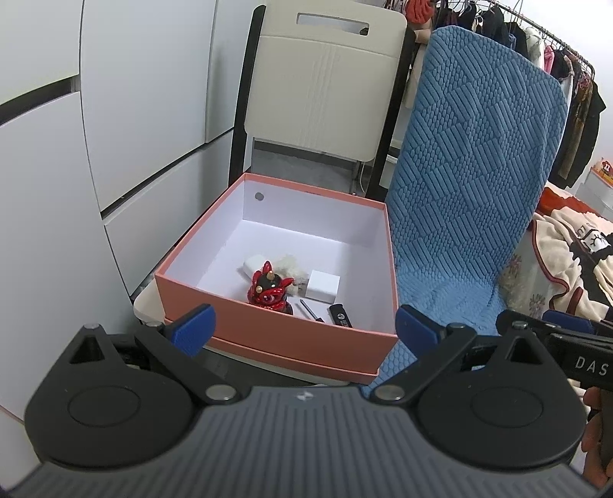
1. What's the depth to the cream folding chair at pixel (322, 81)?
520 mm.
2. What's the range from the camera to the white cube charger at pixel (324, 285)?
477 mm.
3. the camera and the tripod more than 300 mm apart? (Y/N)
I can't find the tripod in this picture.
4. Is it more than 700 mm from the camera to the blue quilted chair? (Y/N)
N.
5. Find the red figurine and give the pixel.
(267, 293)
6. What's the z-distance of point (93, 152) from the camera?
330 mm.
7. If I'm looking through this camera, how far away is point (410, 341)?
118 mm.
